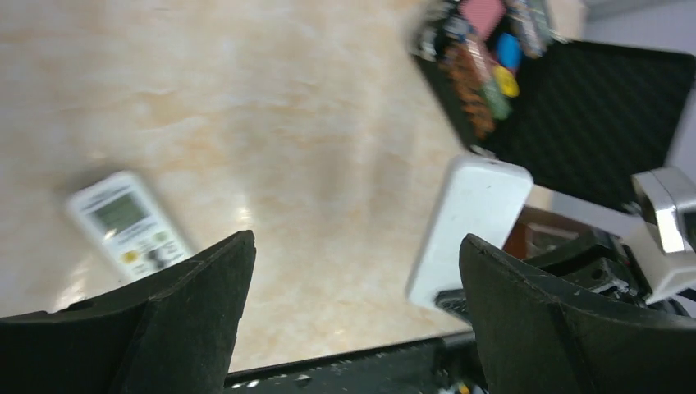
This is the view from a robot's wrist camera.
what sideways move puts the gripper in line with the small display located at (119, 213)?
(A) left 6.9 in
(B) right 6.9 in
(A)
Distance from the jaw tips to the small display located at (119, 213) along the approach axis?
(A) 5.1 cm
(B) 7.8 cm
(B)
